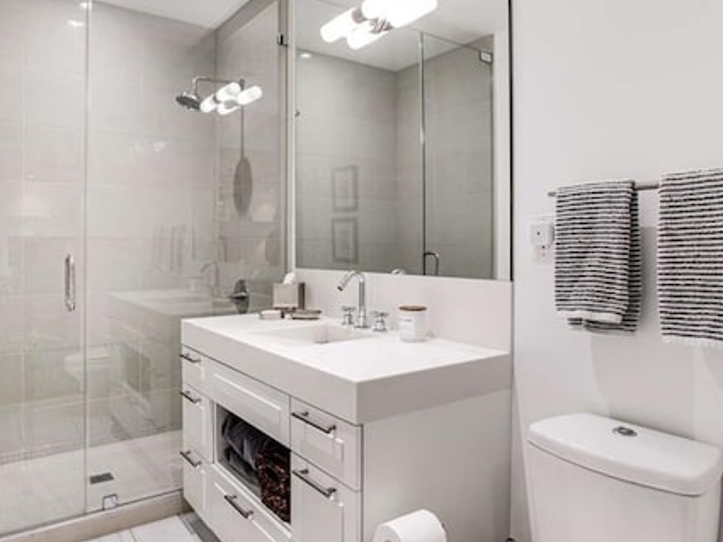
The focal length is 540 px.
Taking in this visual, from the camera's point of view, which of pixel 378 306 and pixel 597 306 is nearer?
pixel 597 306

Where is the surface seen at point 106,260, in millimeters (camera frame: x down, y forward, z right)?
(-46, 2302, -1109)

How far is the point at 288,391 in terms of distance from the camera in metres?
1.50

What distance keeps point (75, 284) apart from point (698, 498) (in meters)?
2.24

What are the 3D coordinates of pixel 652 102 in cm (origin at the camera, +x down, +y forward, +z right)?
(-40, 127, 68)

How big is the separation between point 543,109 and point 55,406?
7.24ft

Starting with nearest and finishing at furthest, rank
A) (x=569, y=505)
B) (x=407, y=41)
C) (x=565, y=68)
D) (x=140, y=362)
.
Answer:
(x=569, y=505) → (x=565, y=68) → (x=407, y=41) → (x=140, y=362)

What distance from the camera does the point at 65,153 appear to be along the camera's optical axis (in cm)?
220

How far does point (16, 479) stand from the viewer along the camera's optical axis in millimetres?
2166

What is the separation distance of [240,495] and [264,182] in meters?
1.44

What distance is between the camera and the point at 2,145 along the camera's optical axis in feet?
6.89

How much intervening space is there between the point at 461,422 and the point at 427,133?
0.99m

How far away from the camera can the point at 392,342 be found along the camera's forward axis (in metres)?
1.77

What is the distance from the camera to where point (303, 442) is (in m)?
1.45

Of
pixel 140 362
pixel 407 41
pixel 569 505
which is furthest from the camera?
pixel 140 362

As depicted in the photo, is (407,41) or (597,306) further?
(407,41)

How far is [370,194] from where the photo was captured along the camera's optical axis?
85.9 inches

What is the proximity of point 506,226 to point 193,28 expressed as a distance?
1789mm

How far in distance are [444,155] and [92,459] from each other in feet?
6.31

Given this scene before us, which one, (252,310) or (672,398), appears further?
(252,310)

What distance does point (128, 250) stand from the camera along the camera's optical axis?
2.34 m

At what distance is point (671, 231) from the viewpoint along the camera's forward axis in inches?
45.3

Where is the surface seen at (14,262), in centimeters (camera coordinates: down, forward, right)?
(-4, 213, -140)
